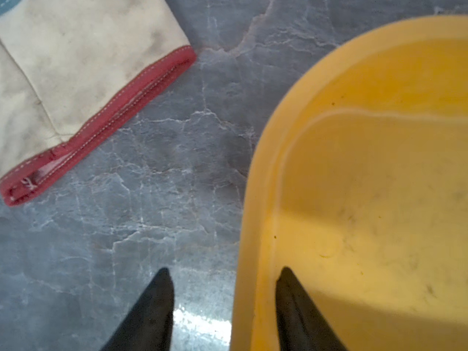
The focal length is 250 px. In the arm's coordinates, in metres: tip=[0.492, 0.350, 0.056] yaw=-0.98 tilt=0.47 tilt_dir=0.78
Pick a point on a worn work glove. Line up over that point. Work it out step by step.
Worn work glove: at (45, 48)
Where the gripper would land: (230, 246)
Gap right in the picture ≈ -0.094 m
Gap up in the picture ≈ 0.095 m
Picture right, in the arm's axes = (cos(yaw), sin(yaw)) = (cos(-0.98), sin(-0.98)) = (0.557, -0.830)
Picture up, in the arm's axes = (-sin(yaw), cos(yaw)) = (0.830, 0.557)
Move = gap right · picture right + gap up · picture up = -0.094 · (0.557, -0.830) + 0.095 · (0.830, 0.557) = (0.026, 0.131) m
New position = tip + move = (0.492, 0.350) + (0.026, 0.131) = (0.518, 0.481) m
Length of the move = √(0.026² + 0.131²) = 0.134 m
Lined up before moving (within 0.02 m)? 0.134 ≥ 0.02, so no
